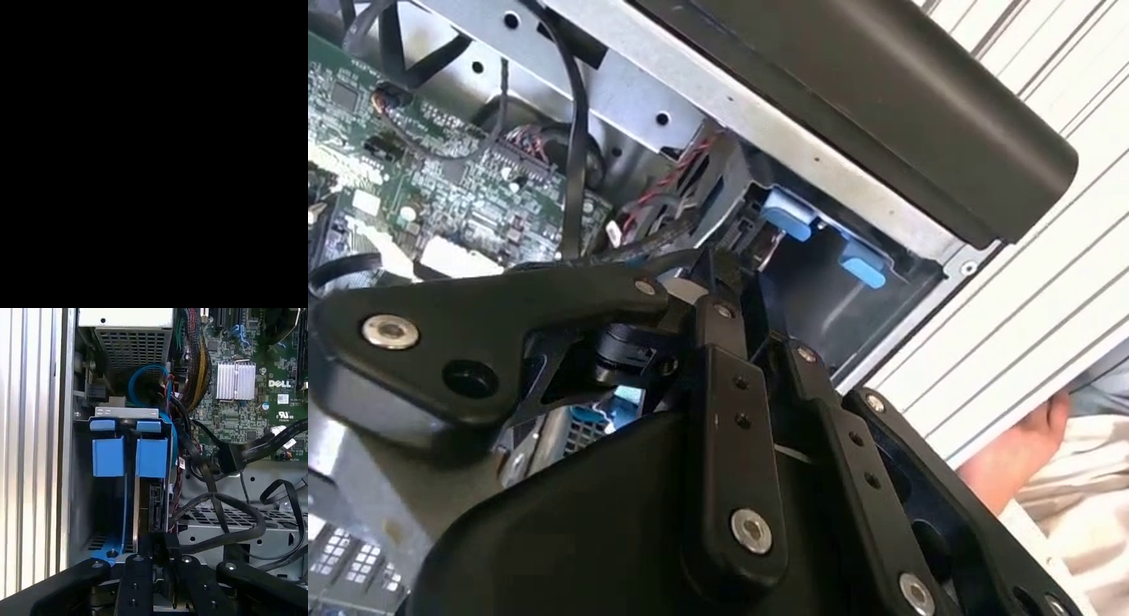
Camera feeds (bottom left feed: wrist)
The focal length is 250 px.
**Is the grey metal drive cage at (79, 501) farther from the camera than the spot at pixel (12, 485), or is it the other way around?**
It's the spot at pixel (12, 485).

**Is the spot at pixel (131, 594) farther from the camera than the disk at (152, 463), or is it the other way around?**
It's the disk at (152, 463).

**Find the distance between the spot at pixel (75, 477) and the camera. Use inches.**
The spot at pixel (75, 477) sits about 7.6 inches away.

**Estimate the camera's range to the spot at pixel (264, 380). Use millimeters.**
About 311 millimeters from the camera.

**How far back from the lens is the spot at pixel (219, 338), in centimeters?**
Somewhere near 30.8 centimeters.

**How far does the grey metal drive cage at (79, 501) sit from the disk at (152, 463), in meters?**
Around 0.075 meters.

